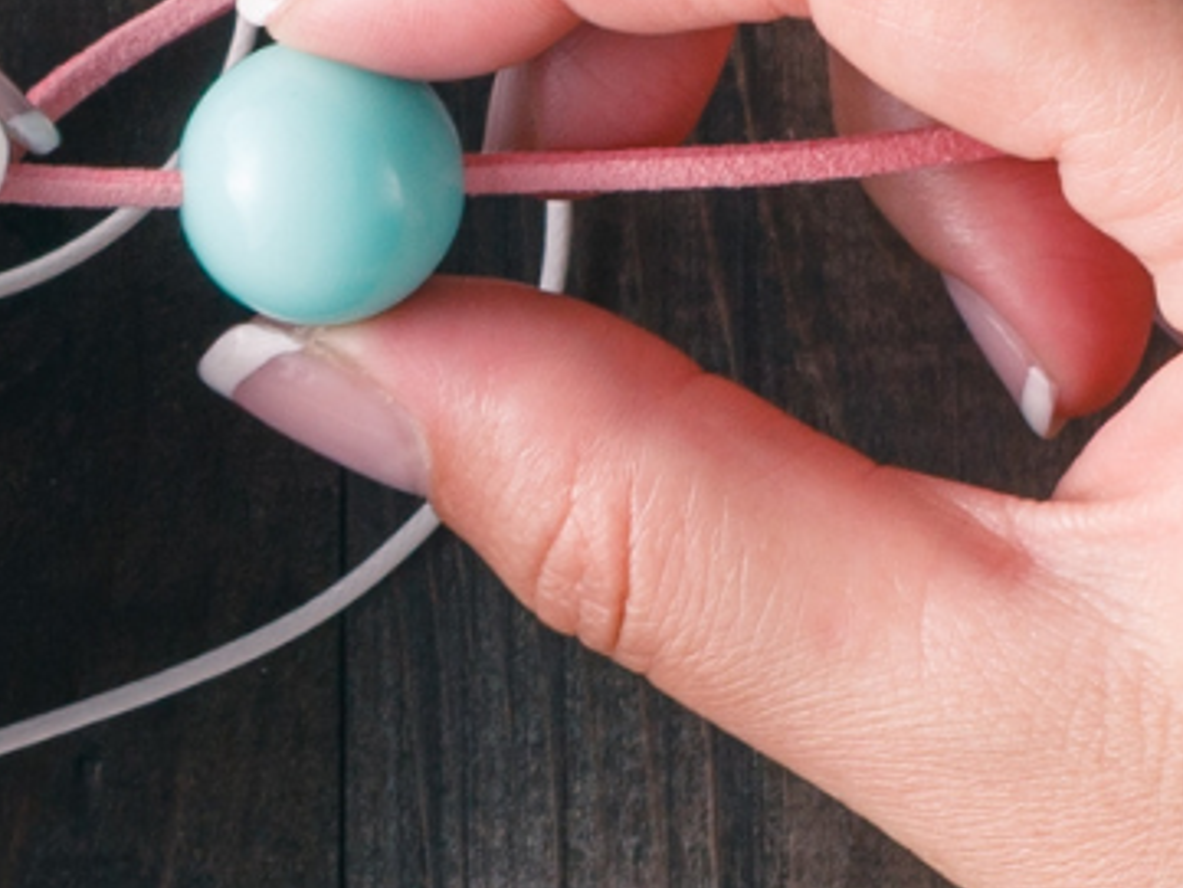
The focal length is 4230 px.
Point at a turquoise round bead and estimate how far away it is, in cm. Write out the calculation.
Location: (319, 185)
Edge pixels: (181, 155), (457, 217)
Apparent span = sqrt((457 - 181)^2 + (217 - 155)^2) = 283 px
Physical span ≈ 1.8 cm
Depth = focal length * physical span / apparent span = 4230 * 1.8 / 283 = 26.9 cm
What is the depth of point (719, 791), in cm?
32.1
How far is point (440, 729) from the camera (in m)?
0.32
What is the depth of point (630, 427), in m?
0.26
